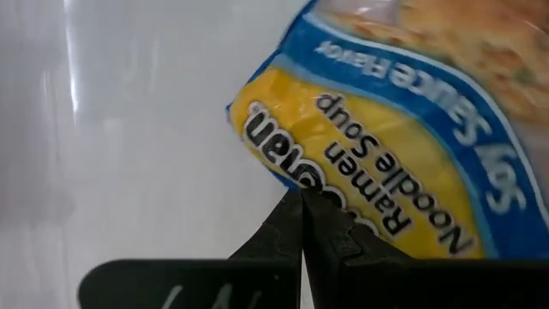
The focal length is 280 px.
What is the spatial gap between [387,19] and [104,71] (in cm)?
15.8

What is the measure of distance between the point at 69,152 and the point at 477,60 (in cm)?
21.8

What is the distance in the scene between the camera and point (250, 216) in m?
0.137

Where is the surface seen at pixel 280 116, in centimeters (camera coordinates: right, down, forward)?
(0.2, -1.4, 10.2)

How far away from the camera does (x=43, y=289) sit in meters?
0.189

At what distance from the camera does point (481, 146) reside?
8.7 centimetres

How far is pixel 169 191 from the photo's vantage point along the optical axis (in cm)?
15.3

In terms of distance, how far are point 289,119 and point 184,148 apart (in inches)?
2.86

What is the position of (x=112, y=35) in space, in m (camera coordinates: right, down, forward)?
(-0.095, -0.070, 0.165)

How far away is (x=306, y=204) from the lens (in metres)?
0.090

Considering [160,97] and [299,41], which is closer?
[299,41]

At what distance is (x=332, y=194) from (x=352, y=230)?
25 mm

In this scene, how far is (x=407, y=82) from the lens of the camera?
0.092m

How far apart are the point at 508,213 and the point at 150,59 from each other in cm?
17.4

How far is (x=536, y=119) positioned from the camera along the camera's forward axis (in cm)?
8.9

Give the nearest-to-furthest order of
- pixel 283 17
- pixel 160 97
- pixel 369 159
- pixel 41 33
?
pixel 369 159 < pixel 283 17 < pixel 160 97 < pixel 41 33

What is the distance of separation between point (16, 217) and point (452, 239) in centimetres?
26.4

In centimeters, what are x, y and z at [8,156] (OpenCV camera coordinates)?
(-18.9, 0.2, 19.9)

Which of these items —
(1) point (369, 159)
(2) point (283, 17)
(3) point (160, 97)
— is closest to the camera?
(1) point (369, 159)

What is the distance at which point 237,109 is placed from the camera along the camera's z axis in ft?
0.353

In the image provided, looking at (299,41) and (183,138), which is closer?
(299,41)

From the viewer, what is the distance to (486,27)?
0.297 ft

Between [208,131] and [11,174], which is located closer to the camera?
[208,131]
